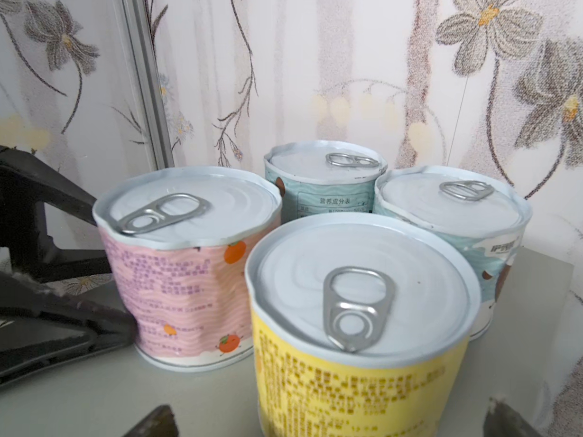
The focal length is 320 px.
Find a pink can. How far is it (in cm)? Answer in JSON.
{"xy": [183, 222], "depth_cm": 12.4}
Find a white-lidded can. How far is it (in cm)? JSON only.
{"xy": [452, 202], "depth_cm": 15.9}
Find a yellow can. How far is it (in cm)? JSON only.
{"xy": [364, 293], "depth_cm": 10.0}
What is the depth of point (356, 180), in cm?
17.2
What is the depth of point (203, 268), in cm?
11.9
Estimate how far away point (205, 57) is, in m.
0.549
